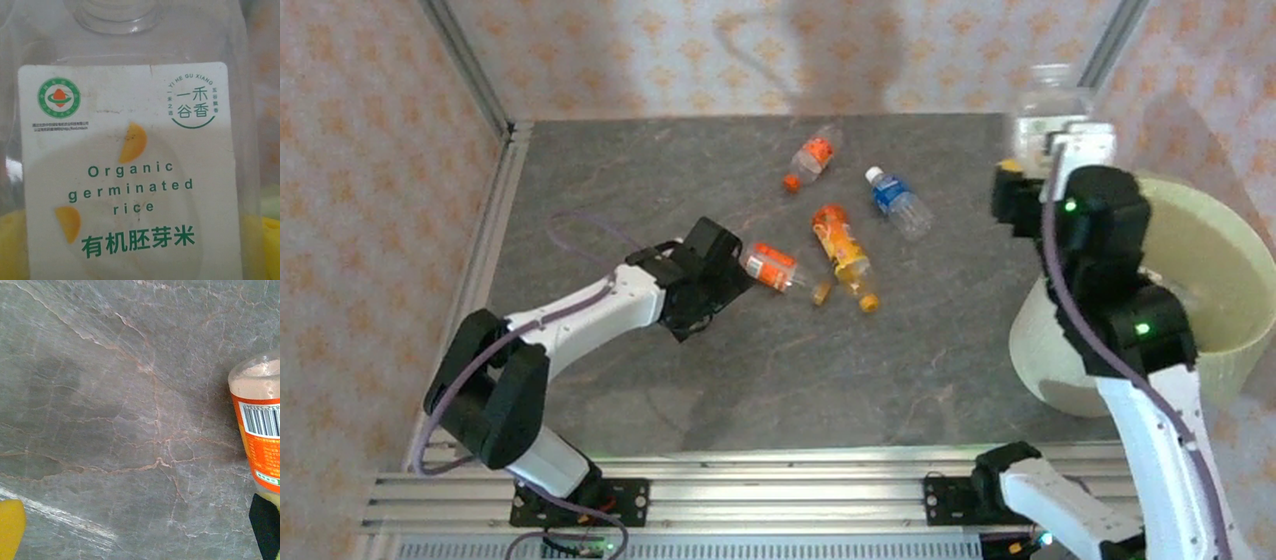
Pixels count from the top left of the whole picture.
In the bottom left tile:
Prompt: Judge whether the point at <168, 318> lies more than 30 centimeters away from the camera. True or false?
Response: False.

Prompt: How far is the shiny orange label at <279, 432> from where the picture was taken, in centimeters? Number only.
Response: 13.4

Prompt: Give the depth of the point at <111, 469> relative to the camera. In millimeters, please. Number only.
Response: 157

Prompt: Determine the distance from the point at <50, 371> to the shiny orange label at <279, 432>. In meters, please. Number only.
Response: 0.138

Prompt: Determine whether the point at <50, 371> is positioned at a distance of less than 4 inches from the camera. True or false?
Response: False.

